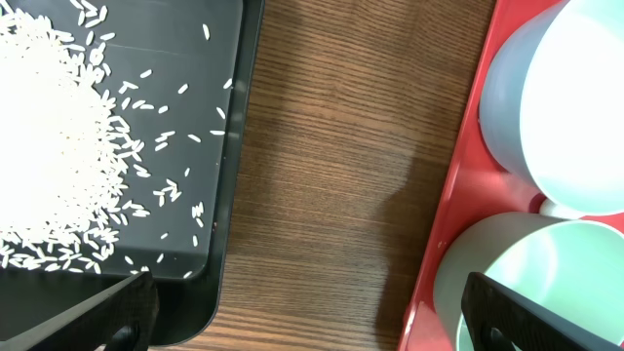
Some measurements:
The scene depth at the red tray at pixel column 484, row 191 is 21 centimeters.
